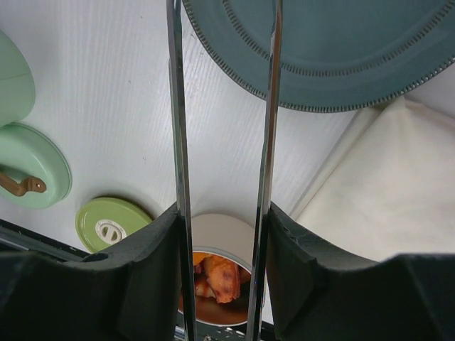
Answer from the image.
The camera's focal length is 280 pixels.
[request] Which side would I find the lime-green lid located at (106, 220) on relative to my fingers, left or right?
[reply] Left.
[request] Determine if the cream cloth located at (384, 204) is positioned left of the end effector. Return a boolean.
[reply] False
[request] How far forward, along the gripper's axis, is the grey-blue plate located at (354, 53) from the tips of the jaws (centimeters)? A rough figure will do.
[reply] 12 centimeters.
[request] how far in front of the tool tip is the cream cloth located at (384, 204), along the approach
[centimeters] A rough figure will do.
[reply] 6 centimeters.
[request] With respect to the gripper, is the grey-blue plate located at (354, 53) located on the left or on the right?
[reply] Right.
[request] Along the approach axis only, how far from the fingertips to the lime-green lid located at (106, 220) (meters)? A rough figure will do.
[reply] 0.09 meters.
